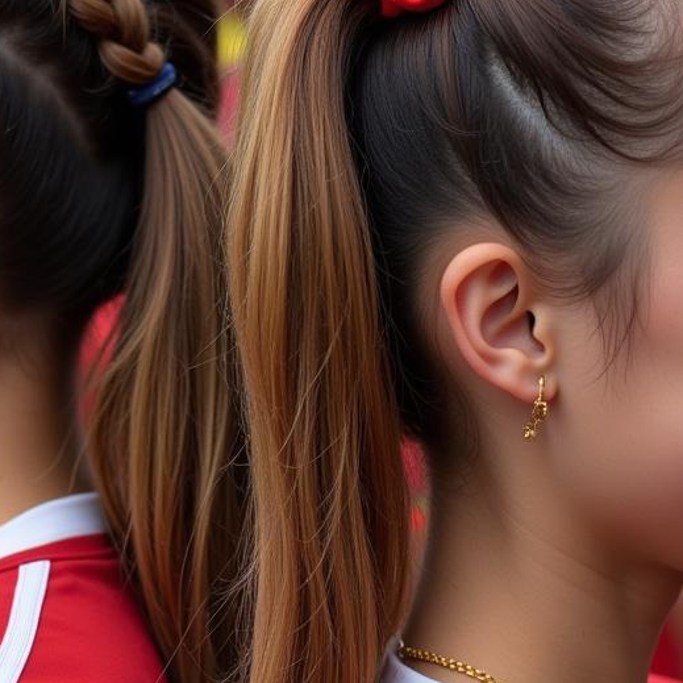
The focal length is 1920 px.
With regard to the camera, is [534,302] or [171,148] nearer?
[534,302]

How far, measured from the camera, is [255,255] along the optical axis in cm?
166

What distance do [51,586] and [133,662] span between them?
103 mm

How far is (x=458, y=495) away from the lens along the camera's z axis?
68.5 inches

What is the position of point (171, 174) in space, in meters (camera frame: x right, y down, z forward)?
(-0.17, -0.17, 1.90)

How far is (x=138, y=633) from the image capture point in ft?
6.02

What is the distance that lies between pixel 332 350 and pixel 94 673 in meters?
0.37

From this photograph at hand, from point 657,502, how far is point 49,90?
712mm

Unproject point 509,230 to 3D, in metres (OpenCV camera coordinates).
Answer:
(0.14, -0.09, 1.61)

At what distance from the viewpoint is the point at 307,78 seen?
165cm

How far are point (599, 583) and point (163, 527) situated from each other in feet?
1.41

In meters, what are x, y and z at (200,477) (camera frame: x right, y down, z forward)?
(-0.14, 0.13, 1.88)

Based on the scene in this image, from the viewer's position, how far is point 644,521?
1602 millimetres

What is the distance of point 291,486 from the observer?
1690mm

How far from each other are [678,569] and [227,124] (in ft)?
3.19

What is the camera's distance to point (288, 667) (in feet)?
5.49

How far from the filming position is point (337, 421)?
5.49 feet

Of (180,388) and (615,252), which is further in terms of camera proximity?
(180,388)

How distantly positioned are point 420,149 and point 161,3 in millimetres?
453

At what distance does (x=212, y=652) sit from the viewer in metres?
1.84

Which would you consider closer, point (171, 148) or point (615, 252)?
point (615, 252)
